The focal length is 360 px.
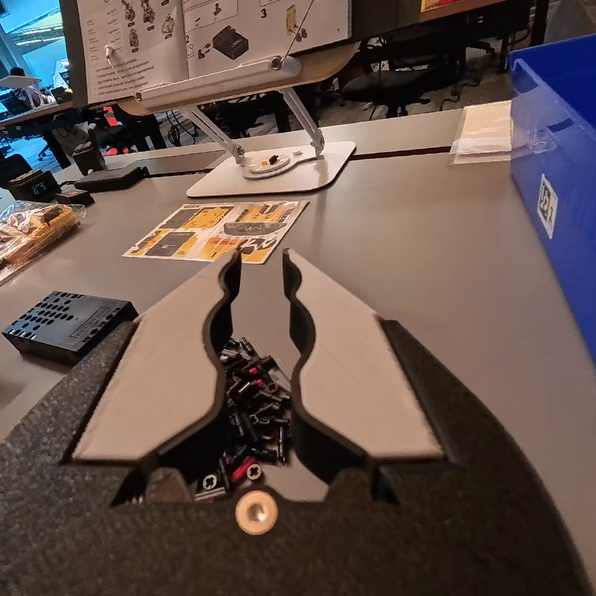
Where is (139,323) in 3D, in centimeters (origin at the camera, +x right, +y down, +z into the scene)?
(-4.2, 0.7, 9.2)

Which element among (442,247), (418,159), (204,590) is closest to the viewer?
(204,590)

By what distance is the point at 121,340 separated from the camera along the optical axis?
0.086 m

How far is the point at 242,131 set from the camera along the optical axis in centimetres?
209.3

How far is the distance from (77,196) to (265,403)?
21.89 inches

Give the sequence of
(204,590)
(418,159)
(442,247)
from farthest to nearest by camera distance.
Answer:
(418,159) > (442,247) > (204,590)

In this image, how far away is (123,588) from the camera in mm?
44

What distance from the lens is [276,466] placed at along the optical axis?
17.9cm

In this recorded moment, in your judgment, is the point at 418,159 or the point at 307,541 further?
the point at 418,159

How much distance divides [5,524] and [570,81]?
1.426ft

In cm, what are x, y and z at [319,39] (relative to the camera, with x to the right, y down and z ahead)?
(1.8, -23.4, 31.8)

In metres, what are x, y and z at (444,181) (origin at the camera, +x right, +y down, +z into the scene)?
(0.150, -0.122, 0.382)

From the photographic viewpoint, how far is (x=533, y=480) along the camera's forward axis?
65 mm

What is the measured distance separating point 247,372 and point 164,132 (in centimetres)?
319.4

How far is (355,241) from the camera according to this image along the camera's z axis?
32.6cm

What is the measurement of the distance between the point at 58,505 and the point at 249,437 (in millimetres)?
136

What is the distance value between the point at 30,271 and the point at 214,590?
50.2cm

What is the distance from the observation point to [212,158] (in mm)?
643

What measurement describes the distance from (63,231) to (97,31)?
26.4cm

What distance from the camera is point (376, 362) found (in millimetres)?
86

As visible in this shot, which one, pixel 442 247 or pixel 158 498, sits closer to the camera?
pixel 158 498

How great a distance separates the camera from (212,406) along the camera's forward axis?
2.82 inches
